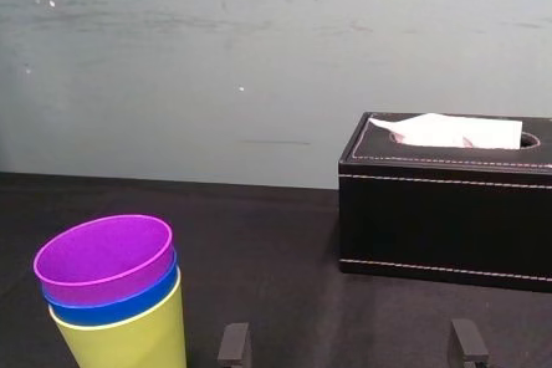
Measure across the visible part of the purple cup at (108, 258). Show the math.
True size ≈ 6.1 cm
Endpoints: (36, 275), (172, 245)
Size in pixels = √((172 − 36)² + (275 − 245)²) = 139 px
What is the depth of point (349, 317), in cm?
34.3
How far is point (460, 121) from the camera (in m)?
0.39
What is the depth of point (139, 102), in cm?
83.6
